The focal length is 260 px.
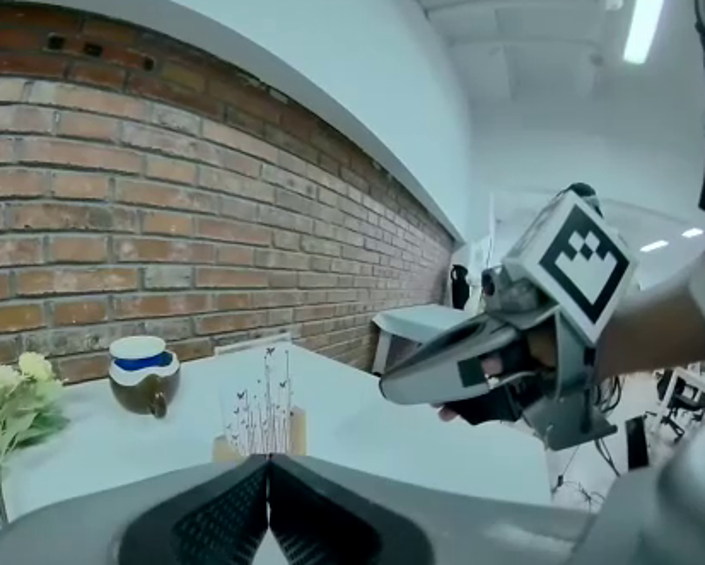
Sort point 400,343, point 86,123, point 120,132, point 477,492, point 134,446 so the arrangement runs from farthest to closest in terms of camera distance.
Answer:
point 400,343
point 120,132
point 86,123
point 477,492
point 134,446

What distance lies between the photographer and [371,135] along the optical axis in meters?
0.874

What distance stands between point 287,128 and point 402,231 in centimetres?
96.5

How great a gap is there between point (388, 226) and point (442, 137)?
885 mm

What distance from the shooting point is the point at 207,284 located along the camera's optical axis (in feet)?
1.768

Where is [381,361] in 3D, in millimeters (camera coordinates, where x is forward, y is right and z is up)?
(1418, 172, -428)

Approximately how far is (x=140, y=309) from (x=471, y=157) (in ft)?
11.332

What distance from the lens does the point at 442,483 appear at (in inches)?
9.72

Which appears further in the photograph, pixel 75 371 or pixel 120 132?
pixel 120 132

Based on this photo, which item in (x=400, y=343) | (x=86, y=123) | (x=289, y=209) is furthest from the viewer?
(x=400, y=343)

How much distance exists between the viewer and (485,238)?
3.048m

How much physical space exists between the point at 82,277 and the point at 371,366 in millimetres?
1403

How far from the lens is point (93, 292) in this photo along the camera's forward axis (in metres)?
0.317

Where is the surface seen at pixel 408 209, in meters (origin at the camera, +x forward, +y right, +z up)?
(1.597, 0.340, 0.436)

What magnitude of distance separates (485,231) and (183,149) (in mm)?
3110

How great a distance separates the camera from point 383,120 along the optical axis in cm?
93.5

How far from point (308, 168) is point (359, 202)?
0.333 metres

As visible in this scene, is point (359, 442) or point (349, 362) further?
point (349, 362)

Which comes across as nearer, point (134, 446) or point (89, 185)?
point (134, 446)

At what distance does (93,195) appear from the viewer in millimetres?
309

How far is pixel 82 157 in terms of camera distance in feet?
0.931

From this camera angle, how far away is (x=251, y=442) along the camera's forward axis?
0.629 feet

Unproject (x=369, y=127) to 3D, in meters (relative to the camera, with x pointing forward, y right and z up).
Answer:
(0.849, 0.077, 0.519)
